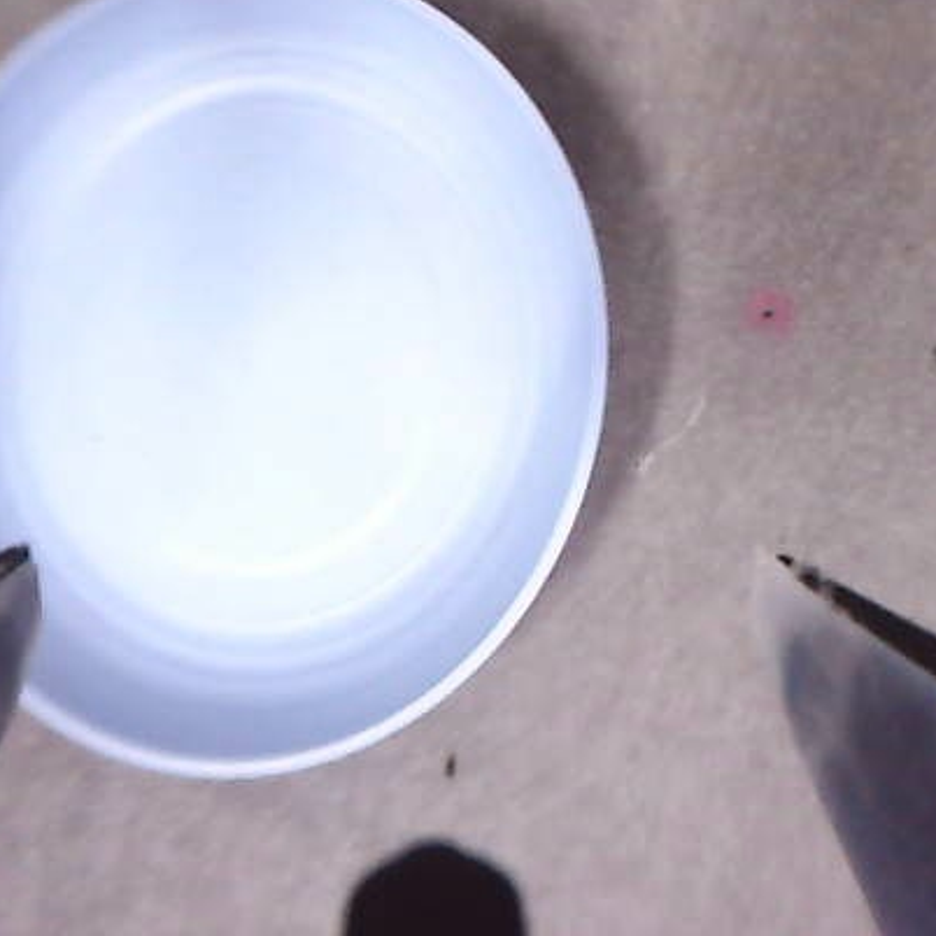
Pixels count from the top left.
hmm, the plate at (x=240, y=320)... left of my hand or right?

left

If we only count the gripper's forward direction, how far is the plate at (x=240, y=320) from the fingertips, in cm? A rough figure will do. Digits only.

16

